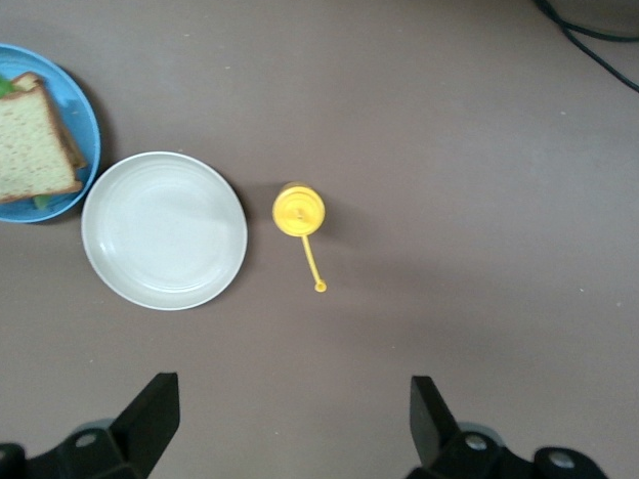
**Question:** I need the depth offset of the surface at (236, 313) relative to the blue plate at pixel (88, 117), please.
A: 7.3 centimetres
B: 13.8 centimetres
**Answer:** A

**Question:** i need the depth for the sandwich at pixel (34, 144)
A: 10.1 centimetres
B: 43.9 centimetres
C: 21.1 centimetres
D: 91.4 centimetres
**Answer:** B

**Question:** For this image, determine the depth of the surface at (540, 308).
A: 110.9 centimetres
B: 217.8 centimetres
C: 28.7 centimetres
D: 56.4 centimetres
**Answer:** D

**Question:** Estimate how far from the lens the surface at (427, 220) is.
A: 52.7 centimetres
B: 76.9 centimetres
**Answer:** A

**Question:** From this vantage point, how far off is the surface at (219, 64)?
A: 80.3 centimetres
B: 47.6 centimetres
**Answer:** B

**Question:** How far into the scene is the surface at (143, 28), counting from the camera?
A: 70.5 centimetres
B: 46.4 centimetres
**Answer:** B

**Question:** what depth is the surface at (212, 26) at
A: 6.0 centimetres
B: 46.7 centimetres
C: 11.9 centimetres
D: 23.6 centimetres
**Answer:** B

**Question:** The surface at (469, 31) is less than 30 centimetres from camera, true?
A: No
B: Yes
**Answer:** A

